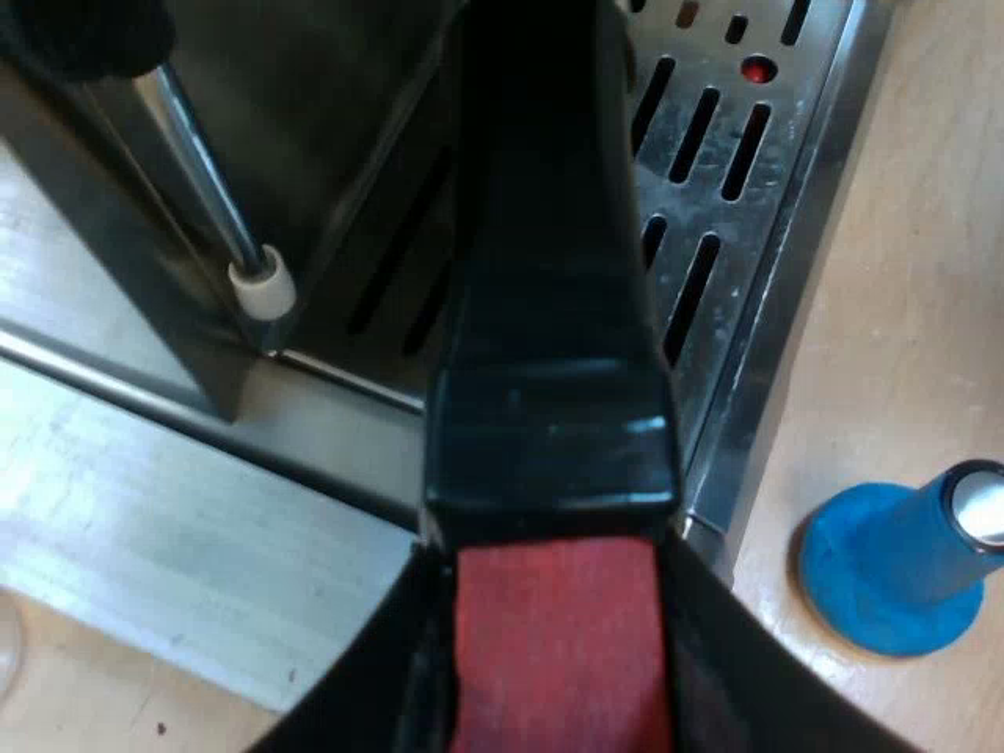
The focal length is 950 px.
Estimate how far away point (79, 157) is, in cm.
16.4
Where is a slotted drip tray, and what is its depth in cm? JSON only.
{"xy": [738, 141], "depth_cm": 27.9}
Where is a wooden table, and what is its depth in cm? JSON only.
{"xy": [926, 283], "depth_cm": 32.7}
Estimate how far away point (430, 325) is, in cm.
25.1
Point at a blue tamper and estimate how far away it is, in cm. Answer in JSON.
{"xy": [902, 565], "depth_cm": 24.5}
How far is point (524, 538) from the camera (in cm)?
9.0
